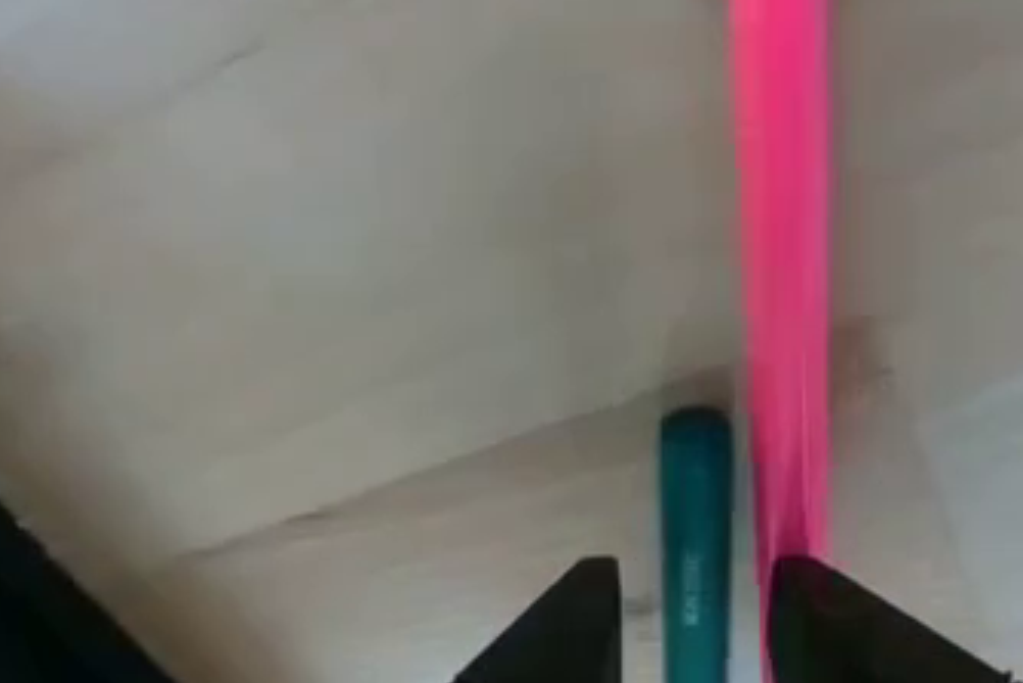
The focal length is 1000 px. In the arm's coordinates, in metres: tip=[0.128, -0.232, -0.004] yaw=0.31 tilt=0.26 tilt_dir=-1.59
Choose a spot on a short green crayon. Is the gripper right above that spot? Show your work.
Short green crayon: at (696, 644)
Where the gripper would land: (689, 569)
Offset right in the picture ≈ 0.002 m
Offset up in the picture ≈ -0.011 m
Picture right, in the arm's axes = (cos(yaw), sin(yaw)) = (cos(0.31), sin(0.31)) = (0.952, 0.305)
Picture up, in the arm's axes = (-sin(yaw), cos(yaw)) = (-0.305, 0.952)
Move = offset right × picture right + offset up × picture up = 0.002 × (0.952, 0.305) + (-0.011) × (-0.305, 0.952) = (0.005, -0.010) m
Goal = tip + move = (0.128, -0.232) + (0.005, -0.010) = (0.133, -0.242) m
Length of the move = √(0.005² + (-0.010)²) = 0.011 m
Lined up (within 0.02 m)? 0.011 < 0.02, so yes
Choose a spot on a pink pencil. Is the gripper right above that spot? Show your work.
Pink pencil: at (773, 335)
Where the gripper would land: (689, 569)
Offset right in the picture ≈ 0.007 m
Offset up in the picture ≈ 0.030 m
Picture right, in the arm's axes = (cos(yaw), sin(yaw)) = (cos(0.31), sin(0.31)) = (0.952, 0.305)
Picture up, in the arm's axes = (-sin(yaw), cos(yaw)) = (-0.305, 0.952)
Move = offset right × picture right + offset up × picture up = 0.007 × (0.952, 0.305) + 0.030 × (-0.305, 0.952) = (-0.002, 0.031) m
Goal = tip + move = (0.128, -0.232) + (-0.002, 0.031) = (0.126, -0.201) m
Length of the move = √((-0.002)² + 0.031²) = 0.031 m
Lined up (within 0.02 m)? 0.031 ≥ 0.02, so no
